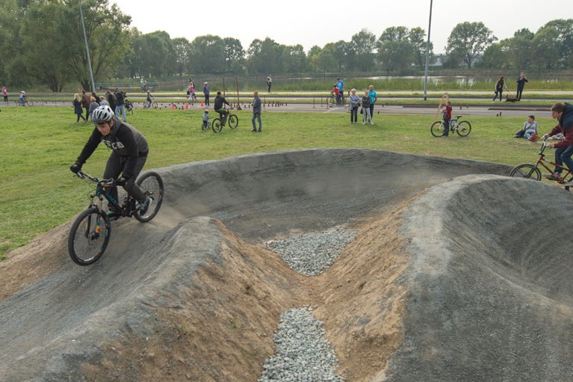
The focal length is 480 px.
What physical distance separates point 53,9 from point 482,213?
76091 millimetres

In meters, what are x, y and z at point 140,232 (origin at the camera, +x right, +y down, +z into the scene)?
(-3.36, 0.98, 10.88)

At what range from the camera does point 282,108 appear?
45178mm

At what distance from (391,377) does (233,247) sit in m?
4.29

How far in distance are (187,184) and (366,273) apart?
790cm

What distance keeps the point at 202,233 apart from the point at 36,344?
3.50 meters

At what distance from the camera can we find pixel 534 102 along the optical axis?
145ft

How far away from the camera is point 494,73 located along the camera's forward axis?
7431cm

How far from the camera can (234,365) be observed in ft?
22.0

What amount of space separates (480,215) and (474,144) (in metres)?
14.9

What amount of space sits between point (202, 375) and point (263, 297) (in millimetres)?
2700

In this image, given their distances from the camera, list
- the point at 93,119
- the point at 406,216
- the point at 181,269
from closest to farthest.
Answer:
the point at 181,269 → the point at 93,119 → the point at 406,216

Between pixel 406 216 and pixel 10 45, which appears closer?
pixel 406 216

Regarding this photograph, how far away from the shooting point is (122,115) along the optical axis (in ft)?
112

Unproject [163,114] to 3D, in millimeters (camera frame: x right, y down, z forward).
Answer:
(-10409, -6219, 41009)

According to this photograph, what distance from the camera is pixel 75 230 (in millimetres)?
9442

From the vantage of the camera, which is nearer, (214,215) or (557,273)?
(557,273)

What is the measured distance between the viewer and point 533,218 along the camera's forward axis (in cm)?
1313

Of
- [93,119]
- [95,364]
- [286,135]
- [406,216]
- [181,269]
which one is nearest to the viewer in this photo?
[95,364]

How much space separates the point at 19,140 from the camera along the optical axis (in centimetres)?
2974

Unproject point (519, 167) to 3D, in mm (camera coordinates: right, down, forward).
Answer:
(7995, -699, 17516)

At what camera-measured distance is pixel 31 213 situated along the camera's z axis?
47.7 ft
